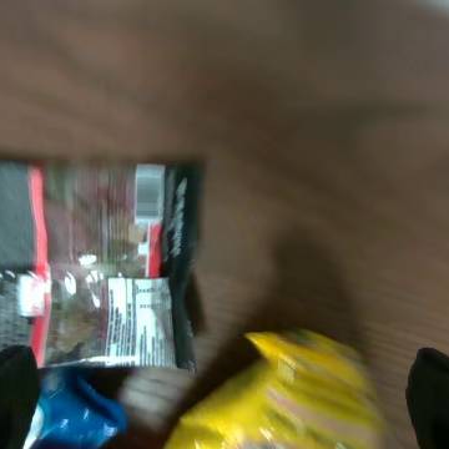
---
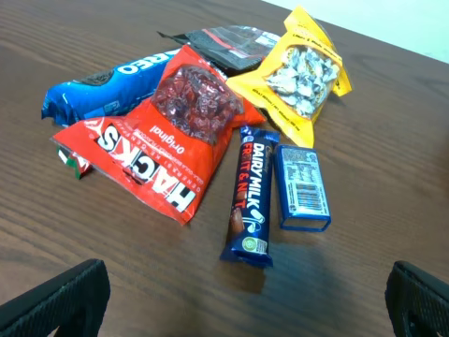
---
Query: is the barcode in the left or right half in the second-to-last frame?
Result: left
